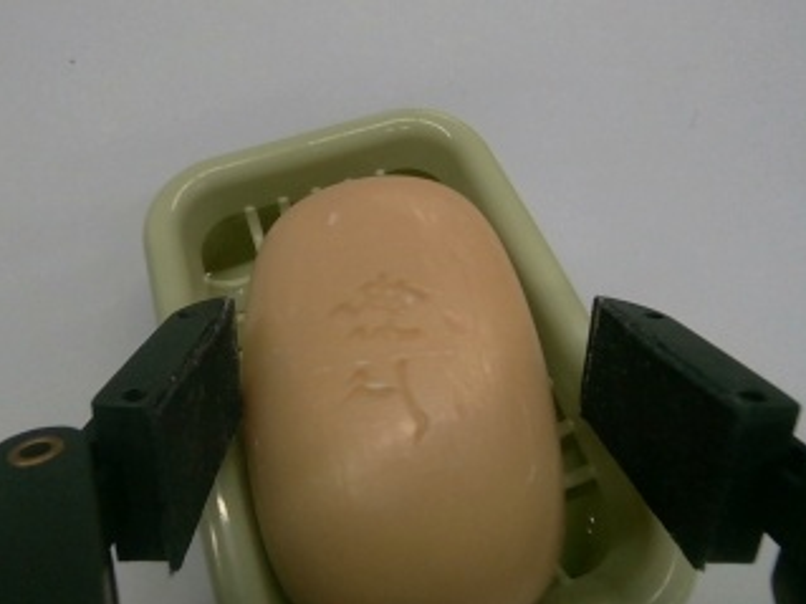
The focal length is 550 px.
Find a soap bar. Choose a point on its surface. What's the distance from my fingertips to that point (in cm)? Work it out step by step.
Where the fingertips would meet: pixel (400, 339), depth ≈ 11.4 cm
Soap bar: pixel (403, 463), depth ≈ 7.3 cm
Forward = object depth − fingertip depth = 7.3 − 11.4 = -4.1 cm
Right of the fingertips ≈ -0.3 cm
Down from the fingertips ≈ 1.4 cm
Total distance = √(forward² + right² + down²) = √((-4.1)² + (-0.3)² + 1.4²) = 4.3 cm
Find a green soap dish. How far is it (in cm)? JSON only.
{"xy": [218, 208], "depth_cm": 13.6}
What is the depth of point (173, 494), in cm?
6.8
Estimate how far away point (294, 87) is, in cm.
18.8
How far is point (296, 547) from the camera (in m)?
0.075
